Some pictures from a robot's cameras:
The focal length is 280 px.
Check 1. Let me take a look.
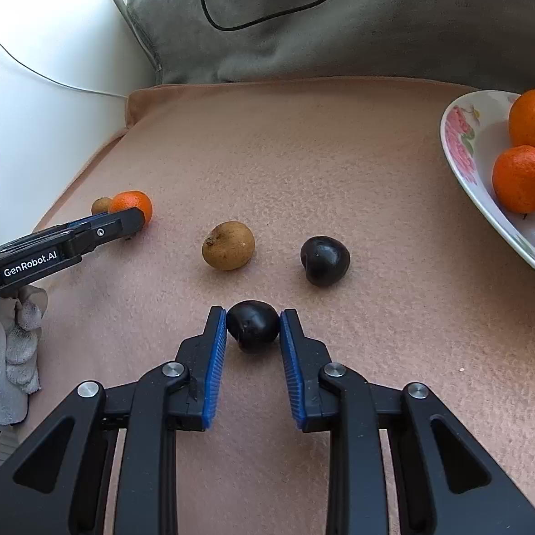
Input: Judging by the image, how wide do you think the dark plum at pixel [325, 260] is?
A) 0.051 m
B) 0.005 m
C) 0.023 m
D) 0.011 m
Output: C
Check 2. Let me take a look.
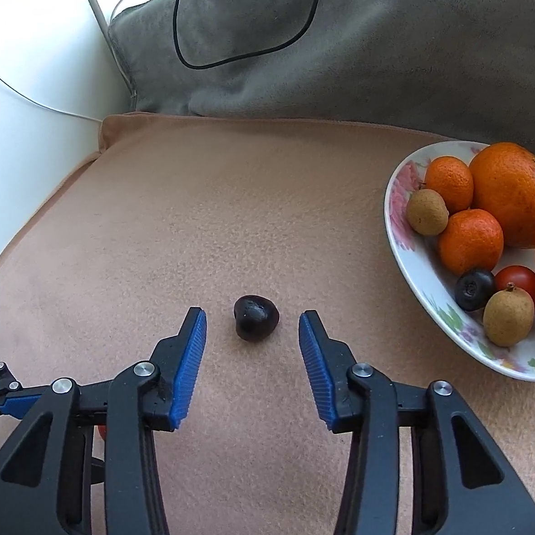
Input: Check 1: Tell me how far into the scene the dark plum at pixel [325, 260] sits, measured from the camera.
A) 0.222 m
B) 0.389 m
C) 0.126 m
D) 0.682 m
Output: C
